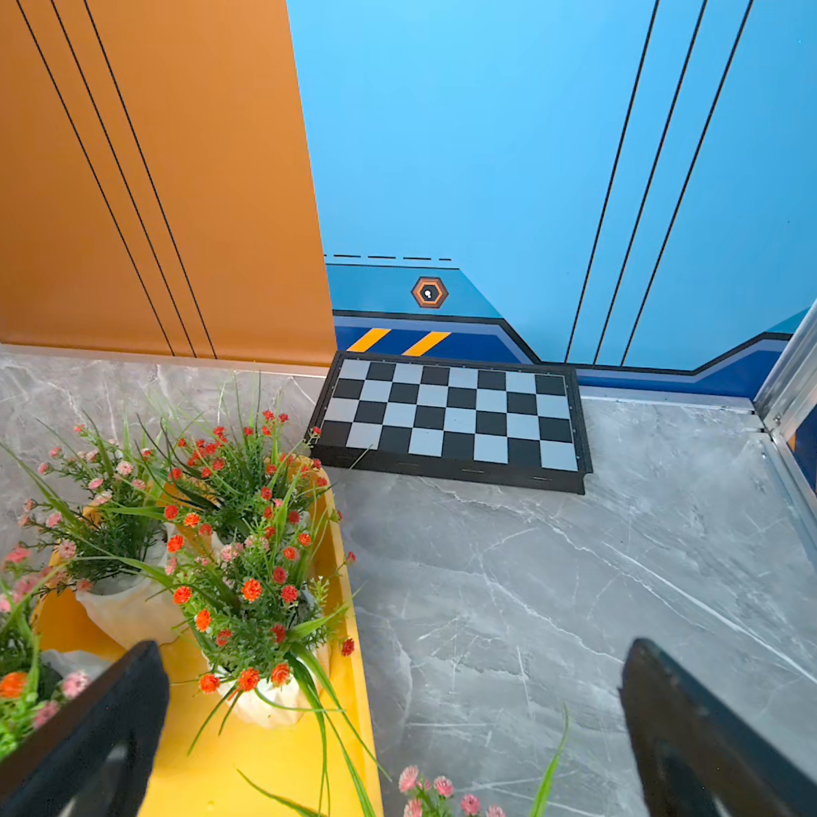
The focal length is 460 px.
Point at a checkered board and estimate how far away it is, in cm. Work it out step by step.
Location: (409, 416)
Edges: (317, 402), (584, 431)
Size in pixels = sqrt((584 - 317)^2 + (431 - 402)^2) = 269 px
True size: about 31.4 cm
Distance = focal length * true size / size in pixels = 460 * 31.4 / 269 = 53.7 cm
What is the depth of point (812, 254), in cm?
49.6
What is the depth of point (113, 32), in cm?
46.0
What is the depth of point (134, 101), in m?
0.499
